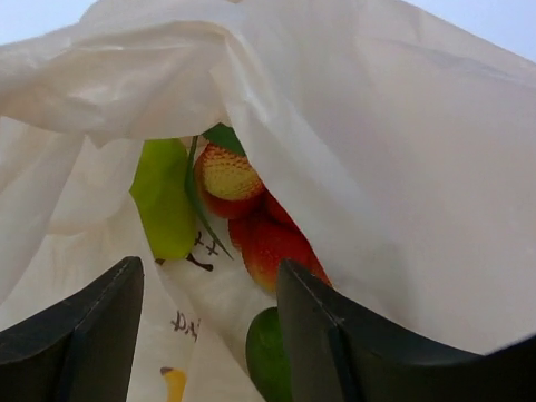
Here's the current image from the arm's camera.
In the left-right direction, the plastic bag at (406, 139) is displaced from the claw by 13 cm right.
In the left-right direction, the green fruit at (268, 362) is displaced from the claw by 3 cm right.
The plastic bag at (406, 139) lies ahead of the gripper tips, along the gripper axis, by 14 cm.
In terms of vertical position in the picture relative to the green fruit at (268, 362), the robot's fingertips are further up.
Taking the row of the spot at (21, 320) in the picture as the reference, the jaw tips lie above it.
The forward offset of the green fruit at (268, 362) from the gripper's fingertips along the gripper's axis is 1 cm.
